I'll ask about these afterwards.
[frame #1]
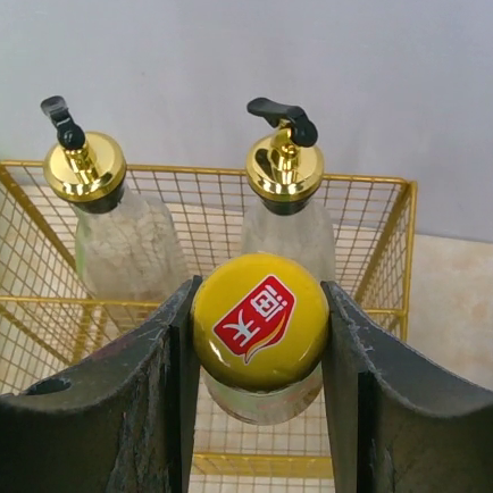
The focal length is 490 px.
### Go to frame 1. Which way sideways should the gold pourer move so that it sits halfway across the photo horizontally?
right

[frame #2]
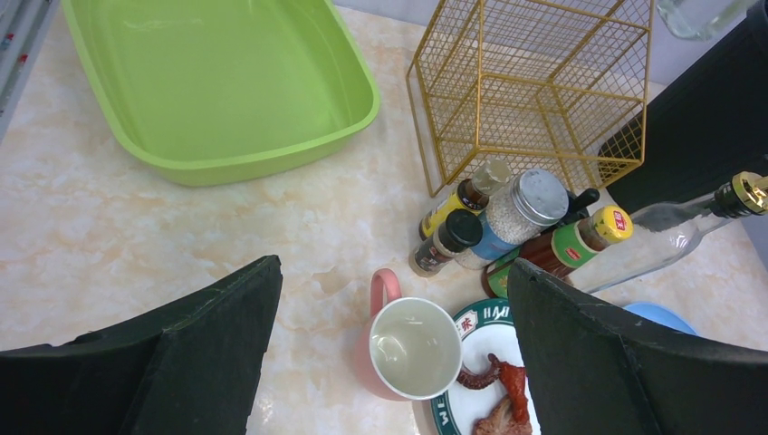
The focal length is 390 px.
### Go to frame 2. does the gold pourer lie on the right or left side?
right

